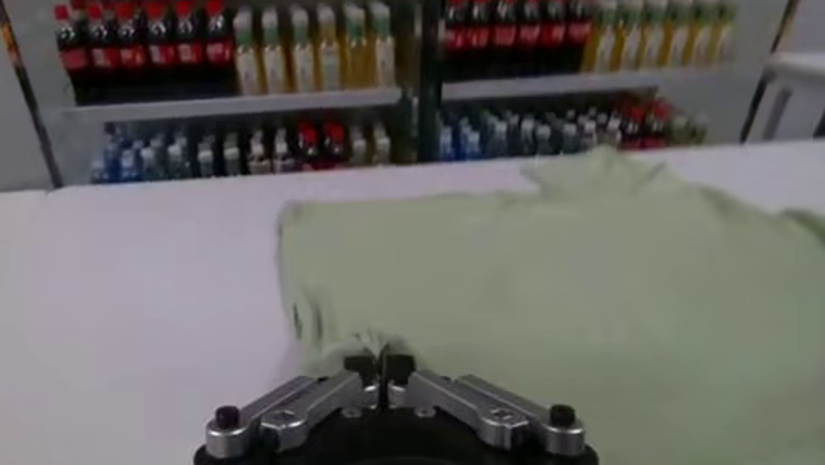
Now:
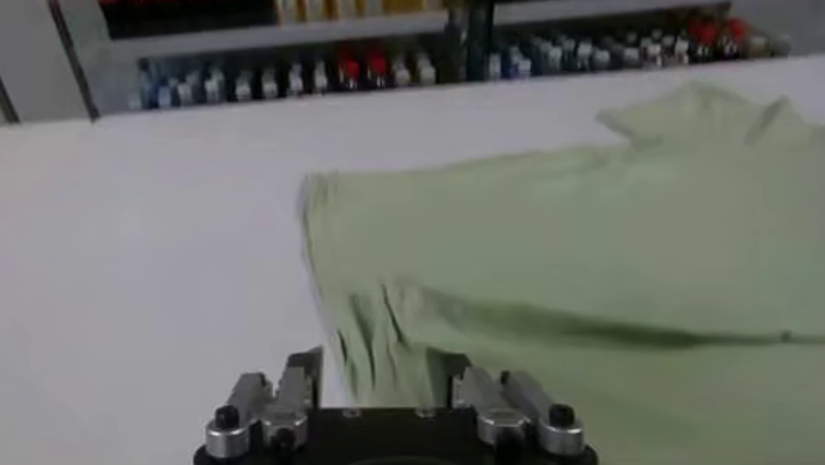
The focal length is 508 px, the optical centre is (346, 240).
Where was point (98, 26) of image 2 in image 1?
[65, 92]
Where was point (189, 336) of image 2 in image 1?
[118, 411]
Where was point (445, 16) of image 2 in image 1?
[398, 91]
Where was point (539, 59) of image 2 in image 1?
[486, 131]
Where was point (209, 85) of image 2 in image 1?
[172, 148]
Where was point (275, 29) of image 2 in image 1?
[238, 99]
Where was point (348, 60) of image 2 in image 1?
[308, 128]
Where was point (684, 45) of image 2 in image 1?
[616, 122]
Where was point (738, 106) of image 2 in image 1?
[642, 190]
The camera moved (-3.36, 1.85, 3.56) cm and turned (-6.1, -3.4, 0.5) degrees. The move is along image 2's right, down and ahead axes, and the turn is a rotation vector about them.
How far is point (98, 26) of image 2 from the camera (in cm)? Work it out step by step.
In image 1: (65, 92)
Lens distortion: small
Without the rotation = (65, 92) rotated by (6.1, 3.4, -0.5) degrees = (92, 39)
Shift in y = 39 - 26 = 13 px
Pixels from centre = 39 - 240 = -201 px
Depth = (focal length × move down - pixels from centre × move ahead) / shift = (508 × 1.85 - (-201) × 3.56) / 13 = (939.8 - (-715.56)) / 13 = 1655.36 / 13 = 127.3 cm
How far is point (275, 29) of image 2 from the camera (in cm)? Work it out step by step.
In image 1: (238, 99)
Lens distortion: small
Without the rotation = (238, 99) rotated by (6.1, 3.4, -0.5) degrees = (264, 42)
Shift in y = 42 - 29 = 13 px
Pixels from centre = 42 - 240 = -198 px
Depth = (focal length × move down - pixels from centre × move ahead) / shift = (508 × 1.85 - (-198) × 3.56) / 13 = (939.8 - (-704.88)) / 13 = 1644.68 / 13 = 126.5 cm
